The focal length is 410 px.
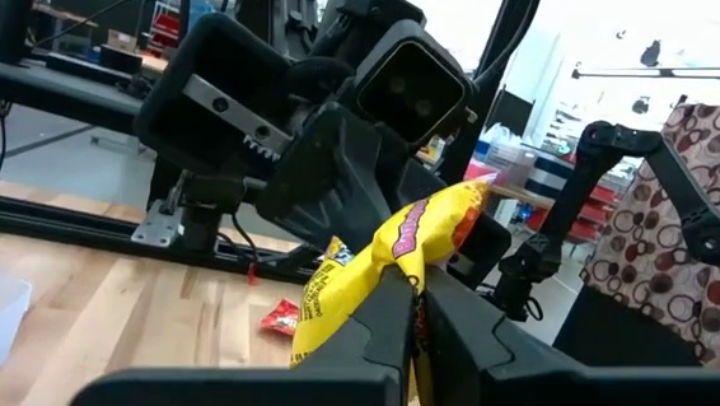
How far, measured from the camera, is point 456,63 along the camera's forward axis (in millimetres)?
210

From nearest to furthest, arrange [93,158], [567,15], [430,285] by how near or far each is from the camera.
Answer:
1. [430,285]
2. [93,158]
3. [567,15]

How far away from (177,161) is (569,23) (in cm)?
509.8

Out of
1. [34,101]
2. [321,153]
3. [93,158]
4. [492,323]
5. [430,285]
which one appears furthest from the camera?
[93,158]

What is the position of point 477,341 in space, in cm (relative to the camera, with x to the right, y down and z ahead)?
(1.9, 2.2, 6.4)

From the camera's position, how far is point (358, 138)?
17.2cm

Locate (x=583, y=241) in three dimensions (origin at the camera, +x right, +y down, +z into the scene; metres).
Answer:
(2.241, 0.384, 4.012)

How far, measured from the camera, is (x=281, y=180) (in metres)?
0.174

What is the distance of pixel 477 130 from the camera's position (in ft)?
2.158

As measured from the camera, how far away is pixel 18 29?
32.94 inches

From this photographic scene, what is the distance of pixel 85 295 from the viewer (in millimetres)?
471

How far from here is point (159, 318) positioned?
1.550 ft

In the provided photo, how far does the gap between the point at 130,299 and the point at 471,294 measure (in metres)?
0.509

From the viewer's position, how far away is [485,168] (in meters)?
2.297

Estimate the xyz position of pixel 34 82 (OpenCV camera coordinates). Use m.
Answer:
(-0.640, -0.238, 0.838)

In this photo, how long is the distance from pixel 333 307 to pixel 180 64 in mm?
117

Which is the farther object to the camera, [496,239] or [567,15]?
[567,15]

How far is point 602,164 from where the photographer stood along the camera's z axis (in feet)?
2.541

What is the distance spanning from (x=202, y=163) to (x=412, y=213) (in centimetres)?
11.2

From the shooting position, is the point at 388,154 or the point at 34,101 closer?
the point at 388,154

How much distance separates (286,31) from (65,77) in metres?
0.808

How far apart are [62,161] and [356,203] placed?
12.348ft

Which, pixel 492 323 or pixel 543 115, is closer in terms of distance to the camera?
pixel 492 323
